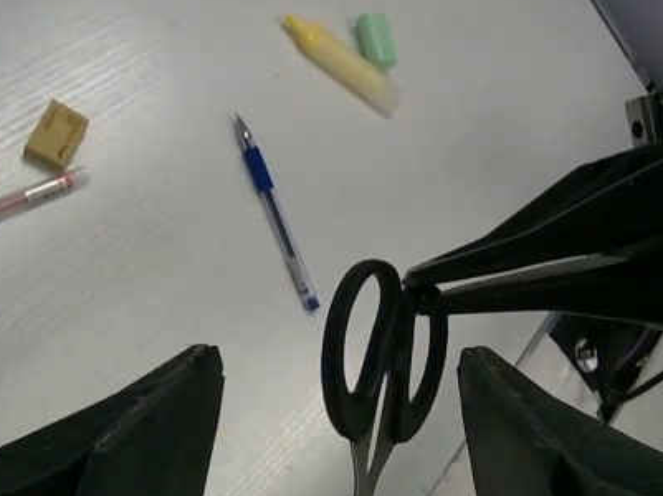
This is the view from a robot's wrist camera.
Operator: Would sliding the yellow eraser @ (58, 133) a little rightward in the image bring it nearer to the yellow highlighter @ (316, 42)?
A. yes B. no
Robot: A. yes
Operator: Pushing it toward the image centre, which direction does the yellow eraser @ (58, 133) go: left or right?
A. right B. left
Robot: A. right
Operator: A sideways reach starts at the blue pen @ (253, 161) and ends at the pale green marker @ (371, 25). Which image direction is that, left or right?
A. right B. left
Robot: A. right
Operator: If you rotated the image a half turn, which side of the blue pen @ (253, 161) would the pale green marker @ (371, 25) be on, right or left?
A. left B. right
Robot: A. left
